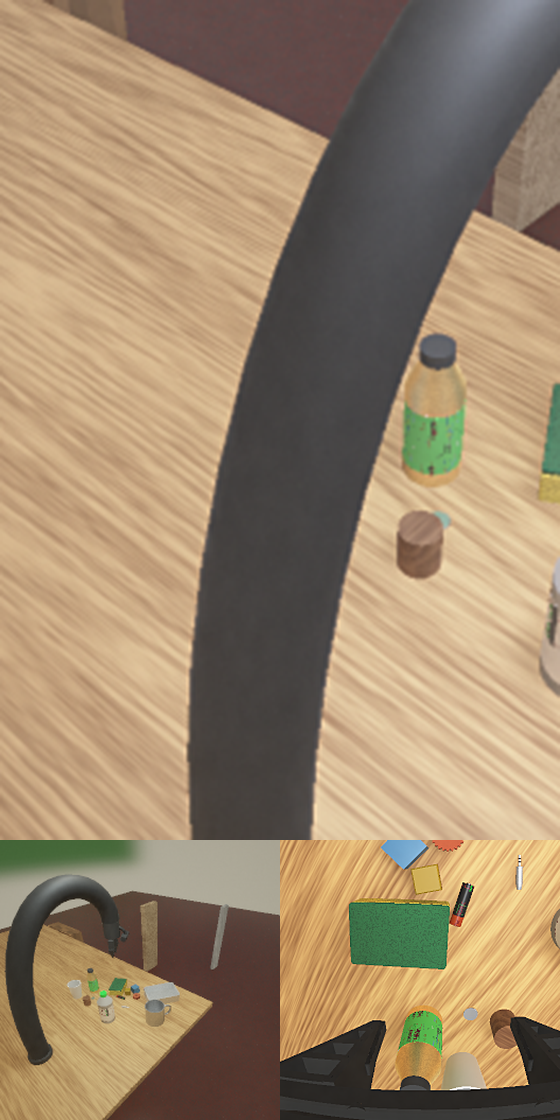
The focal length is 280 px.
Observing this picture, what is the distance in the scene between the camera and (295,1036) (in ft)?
1.368

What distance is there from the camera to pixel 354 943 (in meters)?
0.302

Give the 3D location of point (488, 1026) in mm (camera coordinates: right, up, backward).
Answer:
(94, -65, -375)

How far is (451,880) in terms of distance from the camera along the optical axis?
0.303 metres

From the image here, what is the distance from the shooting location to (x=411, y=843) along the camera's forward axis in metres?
0.259

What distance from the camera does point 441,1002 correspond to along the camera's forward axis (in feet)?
1.202

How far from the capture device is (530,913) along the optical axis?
0.308 meters

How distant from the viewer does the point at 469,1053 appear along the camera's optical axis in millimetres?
395

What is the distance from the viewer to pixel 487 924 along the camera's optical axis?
0.319m

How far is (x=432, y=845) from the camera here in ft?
0.946

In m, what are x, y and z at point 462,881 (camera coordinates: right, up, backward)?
(0.048, 0.113, -0.302)

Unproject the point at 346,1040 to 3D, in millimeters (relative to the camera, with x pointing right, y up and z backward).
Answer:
(-21, -17, -76)
